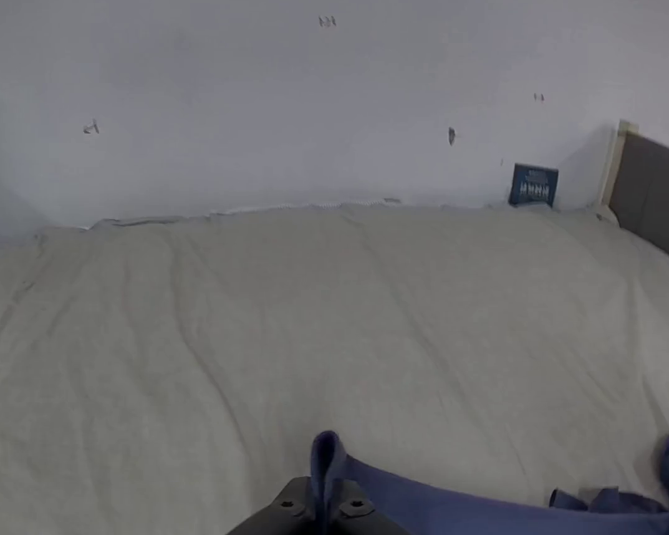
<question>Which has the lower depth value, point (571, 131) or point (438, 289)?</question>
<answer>point (438, 289)</answer>
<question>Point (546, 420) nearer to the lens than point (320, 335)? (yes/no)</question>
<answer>yes</answer>
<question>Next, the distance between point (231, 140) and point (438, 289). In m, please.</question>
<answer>0.659</answer>
